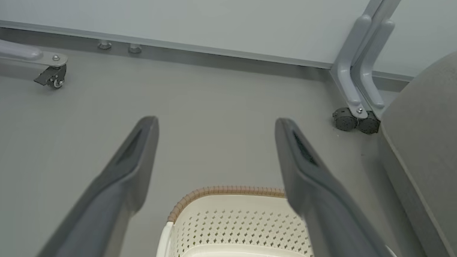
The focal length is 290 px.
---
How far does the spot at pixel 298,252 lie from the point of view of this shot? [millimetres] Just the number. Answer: 544
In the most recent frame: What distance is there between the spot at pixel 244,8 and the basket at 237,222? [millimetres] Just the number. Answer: 564
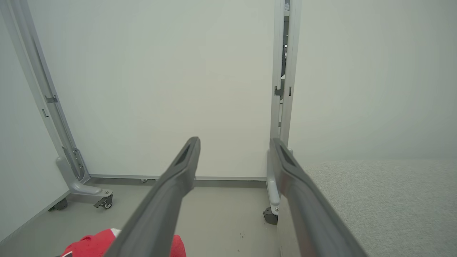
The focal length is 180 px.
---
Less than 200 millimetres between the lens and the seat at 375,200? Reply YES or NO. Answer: NO
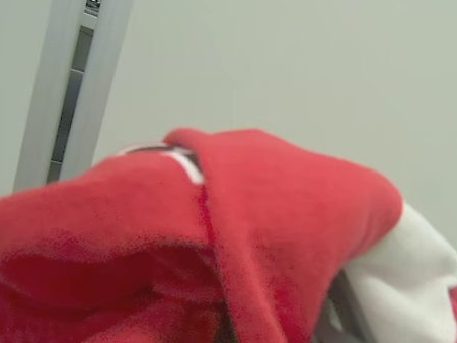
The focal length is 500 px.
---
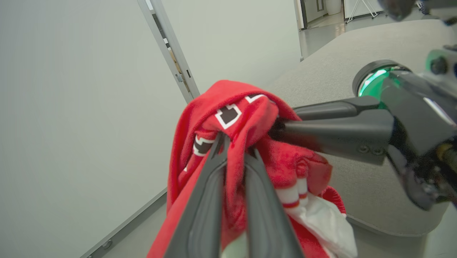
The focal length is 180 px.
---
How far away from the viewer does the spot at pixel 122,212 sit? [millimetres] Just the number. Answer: 772
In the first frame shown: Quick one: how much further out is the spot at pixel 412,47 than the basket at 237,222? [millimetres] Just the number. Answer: 395
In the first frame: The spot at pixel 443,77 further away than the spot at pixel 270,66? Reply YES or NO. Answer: NO
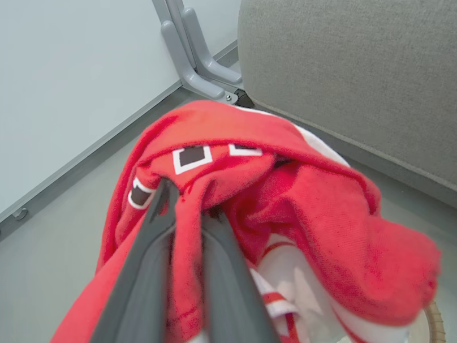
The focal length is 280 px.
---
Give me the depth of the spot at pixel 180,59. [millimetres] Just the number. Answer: 808
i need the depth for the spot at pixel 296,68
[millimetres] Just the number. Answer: 479
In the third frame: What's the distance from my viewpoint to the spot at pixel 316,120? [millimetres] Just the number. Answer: 764
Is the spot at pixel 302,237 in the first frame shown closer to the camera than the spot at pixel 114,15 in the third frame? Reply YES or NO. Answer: YES
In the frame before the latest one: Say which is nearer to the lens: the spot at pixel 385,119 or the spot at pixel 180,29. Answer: spot at pixel 385,119
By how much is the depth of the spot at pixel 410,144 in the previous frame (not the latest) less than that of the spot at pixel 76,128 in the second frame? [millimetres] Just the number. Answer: 788
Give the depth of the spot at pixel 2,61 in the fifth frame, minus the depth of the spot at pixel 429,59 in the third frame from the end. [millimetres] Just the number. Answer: -258
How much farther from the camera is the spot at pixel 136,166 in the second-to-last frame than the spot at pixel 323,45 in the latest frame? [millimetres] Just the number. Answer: 343
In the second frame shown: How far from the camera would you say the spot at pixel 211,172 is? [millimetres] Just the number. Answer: 910
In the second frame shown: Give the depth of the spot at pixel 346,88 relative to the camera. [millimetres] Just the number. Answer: 684
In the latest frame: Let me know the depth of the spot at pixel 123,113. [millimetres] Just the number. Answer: 771
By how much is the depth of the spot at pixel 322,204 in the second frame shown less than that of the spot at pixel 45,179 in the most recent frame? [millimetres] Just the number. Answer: 619
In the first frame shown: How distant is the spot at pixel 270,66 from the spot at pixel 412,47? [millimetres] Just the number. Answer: 427
